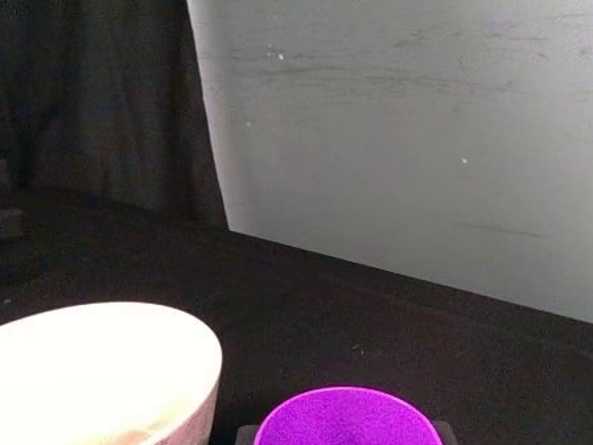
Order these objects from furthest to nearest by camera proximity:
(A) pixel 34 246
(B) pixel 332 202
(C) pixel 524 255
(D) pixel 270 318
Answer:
1. (B) pixel 332 202
2. (C) pixel 524 255
3. (A) pixel 34 246
4. (D) pixel 270 318

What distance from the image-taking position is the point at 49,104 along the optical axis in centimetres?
85.3

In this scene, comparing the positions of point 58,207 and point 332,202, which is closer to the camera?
point 58,207

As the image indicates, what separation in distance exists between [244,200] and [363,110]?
0.325 m

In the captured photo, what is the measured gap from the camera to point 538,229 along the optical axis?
0.667 metres

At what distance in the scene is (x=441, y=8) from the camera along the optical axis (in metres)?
0.671

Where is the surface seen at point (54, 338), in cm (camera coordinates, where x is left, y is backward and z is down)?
(12.3, -26.2, 5.9)

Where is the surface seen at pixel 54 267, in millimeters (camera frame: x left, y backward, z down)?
(245, -530, 46)

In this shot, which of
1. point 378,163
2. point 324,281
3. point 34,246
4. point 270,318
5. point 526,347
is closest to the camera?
point 526,347

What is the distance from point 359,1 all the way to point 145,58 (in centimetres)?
37.6

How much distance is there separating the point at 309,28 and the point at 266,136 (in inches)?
7.88

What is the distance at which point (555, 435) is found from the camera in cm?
27.0

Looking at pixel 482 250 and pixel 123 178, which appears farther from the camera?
pixel 123 178

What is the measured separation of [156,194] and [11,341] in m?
0.712

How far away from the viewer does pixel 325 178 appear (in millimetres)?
866

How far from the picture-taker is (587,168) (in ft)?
2.003

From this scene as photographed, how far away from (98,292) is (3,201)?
0.404 metres

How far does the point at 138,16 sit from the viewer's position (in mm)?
878

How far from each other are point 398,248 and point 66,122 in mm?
582

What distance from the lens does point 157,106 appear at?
91.7 centimetres

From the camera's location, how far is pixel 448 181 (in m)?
0.729

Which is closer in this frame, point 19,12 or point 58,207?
point 58,207

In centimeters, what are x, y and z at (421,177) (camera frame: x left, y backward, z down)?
(-18.1, -75.2, -6.4)
